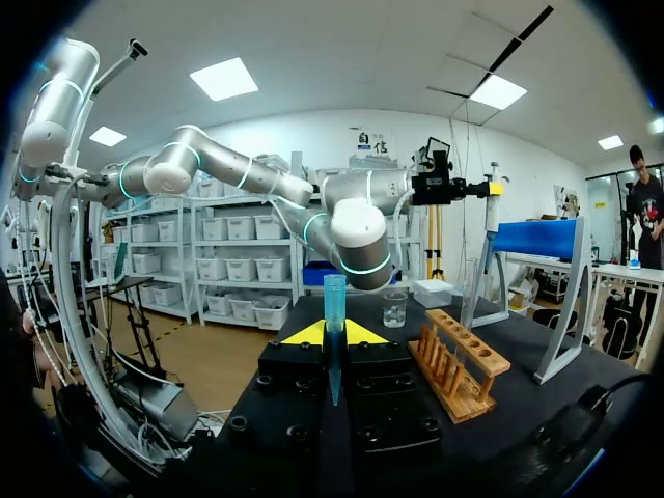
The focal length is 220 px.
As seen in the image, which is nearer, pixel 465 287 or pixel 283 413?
pixel 283 413

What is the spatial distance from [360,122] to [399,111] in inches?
23.25

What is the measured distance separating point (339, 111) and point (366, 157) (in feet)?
2.432

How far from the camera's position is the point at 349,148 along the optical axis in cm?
248.5

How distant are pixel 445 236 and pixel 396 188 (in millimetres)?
2420

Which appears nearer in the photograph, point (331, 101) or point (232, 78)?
point (232, 78)

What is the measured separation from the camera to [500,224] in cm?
41.8

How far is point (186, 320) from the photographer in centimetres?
209.2

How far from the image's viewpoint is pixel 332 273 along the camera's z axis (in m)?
1.911

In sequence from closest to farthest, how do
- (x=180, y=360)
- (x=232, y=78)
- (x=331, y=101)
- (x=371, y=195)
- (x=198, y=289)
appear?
(x=371, y=195), (x=180, y=360), (x=232, y=78), (x=198, y=289), (x=331, y=101)

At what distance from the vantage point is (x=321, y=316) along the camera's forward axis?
25.17 inches

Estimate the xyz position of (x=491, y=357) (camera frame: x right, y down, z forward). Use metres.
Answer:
(0.201, 0.150, 0.201)

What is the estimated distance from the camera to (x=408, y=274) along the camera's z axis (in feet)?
7.513

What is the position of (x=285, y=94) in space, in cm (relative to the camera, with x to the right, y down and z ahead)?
(-59.5, -172.9, 210.5)

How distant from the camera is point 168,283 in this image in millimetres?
2384

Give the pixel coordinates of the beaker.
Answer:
(394, 307)

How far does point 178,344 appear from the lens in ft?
4.937

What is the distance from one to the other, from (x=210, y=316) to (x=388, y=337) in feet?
7.477
